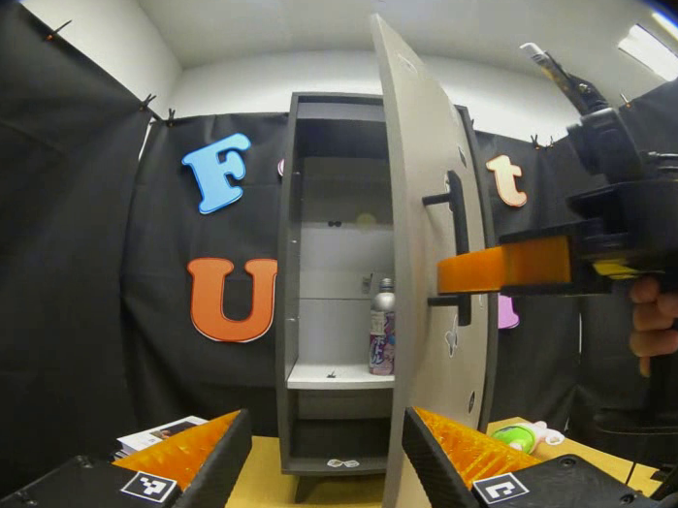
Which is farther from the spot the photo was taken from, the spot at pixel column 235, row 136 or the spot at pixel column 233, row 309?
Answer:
the spot at pixel column 235, row 136
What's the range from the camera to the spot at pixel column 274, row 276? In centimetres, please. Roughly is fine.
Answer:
92 cm
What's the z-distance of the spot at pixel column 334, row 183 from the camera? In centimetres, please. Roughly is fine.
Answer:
81 cm
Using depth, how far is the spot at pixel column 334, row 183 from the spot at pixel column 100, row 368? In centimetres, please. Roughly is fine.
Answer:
94 cm
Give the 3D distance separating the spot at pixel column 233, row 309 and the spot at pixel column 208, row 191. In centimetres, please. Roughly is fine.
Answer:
49 cm
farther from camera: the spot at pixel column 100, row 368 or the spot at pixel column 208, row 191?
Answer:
the spot at pixel column 208, row 191
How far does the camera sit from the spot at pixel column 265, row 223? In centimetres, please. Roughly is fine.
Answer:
100 cm
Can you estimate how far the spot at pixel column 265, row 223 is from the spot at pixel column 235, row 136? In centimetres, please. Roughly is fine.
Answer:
46 cm
